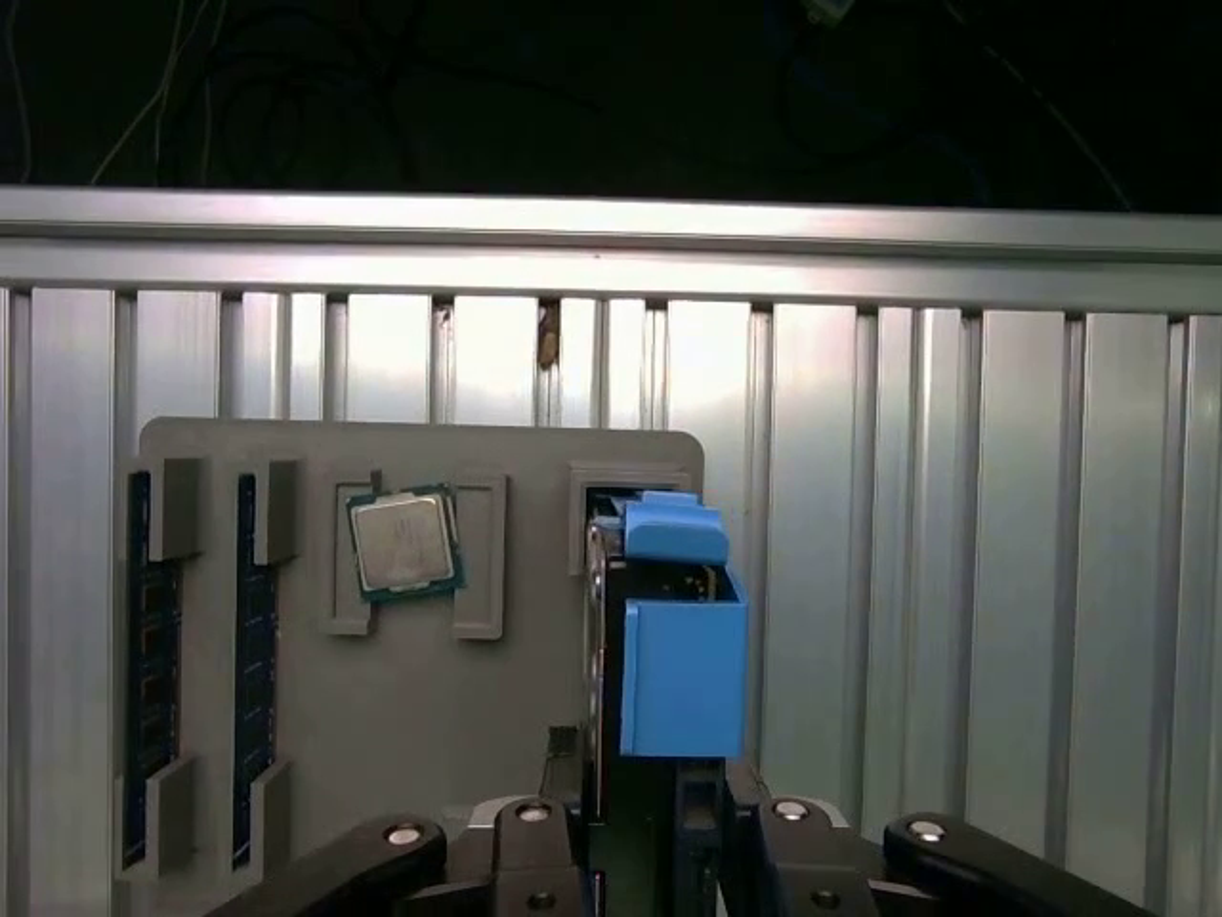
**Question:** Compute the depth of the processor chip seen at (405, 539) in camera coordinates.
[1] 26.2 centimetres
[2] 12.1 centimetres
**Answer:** 1

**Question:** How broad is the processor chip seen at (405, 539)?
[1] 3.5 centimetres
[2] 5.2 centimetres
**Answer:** 1

